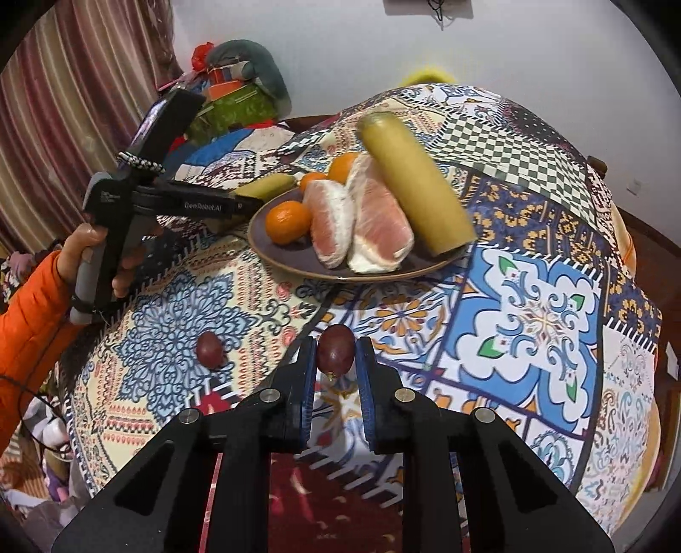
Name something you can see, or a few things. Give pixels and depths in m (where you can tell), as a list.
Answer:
- dark red passion fruit (335, 350): 0.111 m
- curtain (77, 76)
- plate (277, 251): 0.199 m

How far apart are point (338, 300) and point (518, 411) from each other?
0.138 metres

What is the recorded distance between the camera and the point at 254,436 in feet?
0.203

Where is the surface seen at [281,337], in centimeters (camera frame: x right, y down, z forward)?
(-3.4, 3.7, 17.2)

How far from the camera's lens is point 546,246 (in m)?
0.173

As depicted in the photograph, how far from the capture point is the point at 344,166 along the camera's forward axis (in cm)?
22.9

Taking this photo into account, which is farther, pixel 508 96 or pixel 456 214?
pixel 508 96

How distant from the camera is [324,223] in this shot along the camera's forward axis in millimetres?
184

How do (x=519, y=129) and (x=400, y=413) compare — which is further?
(x=519, y=129)

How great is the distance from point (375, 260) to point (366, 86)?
1414 mm

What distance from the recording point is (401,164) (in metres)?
0.155

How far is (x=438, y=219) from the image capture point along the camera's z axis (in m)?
0.152

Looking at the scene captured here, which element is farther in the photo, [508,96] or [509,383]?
[508,96]

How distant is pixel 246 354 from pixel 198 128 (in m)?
1.687

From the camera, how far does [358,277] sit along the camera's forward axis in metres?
0.154

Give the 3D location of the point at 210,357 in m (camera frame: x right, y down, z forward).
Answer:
(-0.082, 0.050, 0.157)

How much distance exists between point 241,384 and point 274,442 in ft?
0.315

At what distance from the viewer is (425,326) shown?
15.5cm
